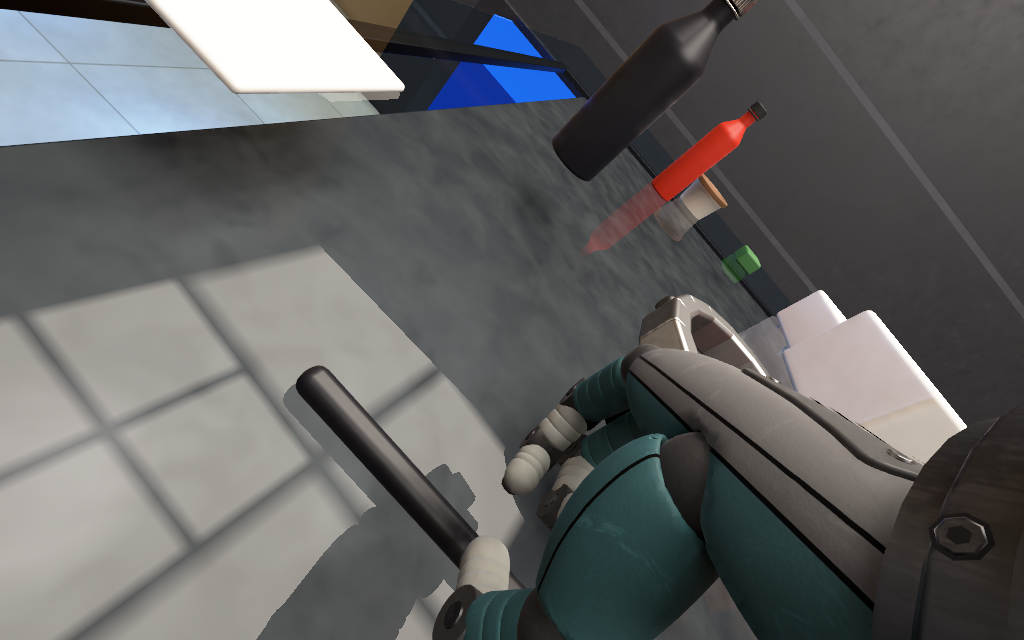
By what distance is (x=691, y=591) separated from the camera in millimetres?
69

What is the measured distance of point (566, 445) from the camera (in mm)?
150

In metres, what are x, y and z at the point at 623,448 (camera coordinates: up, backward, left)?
(-0.023, -0.081, -0.020)

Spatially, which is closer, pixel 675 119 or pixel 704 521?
pixel 704 521

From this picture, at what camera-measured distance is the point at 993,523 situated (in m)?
0.035

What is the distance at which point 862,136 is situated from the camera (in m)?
1.479

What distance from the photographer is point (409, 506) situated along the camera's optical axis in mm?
132

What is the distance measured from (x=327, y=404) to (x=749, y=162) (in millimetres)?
1856

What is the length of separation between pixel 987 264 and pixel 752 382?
214.9 cm

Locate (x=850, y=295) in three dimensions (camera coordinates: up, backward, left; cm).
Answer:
(9.4, -170.0, -130.3)

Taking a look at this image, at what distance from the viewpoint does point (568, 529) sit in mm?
78

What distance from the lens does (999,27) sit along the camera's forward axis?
1.268 metres

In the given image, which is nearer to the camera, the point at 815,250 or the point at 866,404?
the point at 866,404

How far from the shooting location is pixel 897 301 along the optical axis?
1.655 meters

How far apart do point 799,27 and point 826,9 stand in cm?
7.6

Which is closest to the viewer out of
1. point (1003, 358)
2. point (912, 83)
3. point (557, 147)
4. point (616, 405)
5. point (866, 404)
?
point (616, 405)

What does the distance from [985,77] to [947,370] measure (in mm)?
1028

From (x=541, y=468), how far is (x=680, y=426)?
7.5 centimetres

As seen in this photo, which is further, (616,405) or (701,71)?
(701,71)

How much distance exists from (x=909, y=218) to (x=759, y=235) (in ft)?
1.500

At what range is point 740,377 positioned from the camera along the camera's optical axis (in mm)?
84

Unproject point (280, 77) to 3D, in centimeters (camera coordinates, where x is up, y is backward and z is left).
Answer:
(11.1, -20.2, 10.6)

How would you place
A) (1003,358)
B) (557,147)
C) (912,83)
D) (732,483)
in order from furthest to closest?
(1003,358) → (912,83) → (557,147) → (732,483)
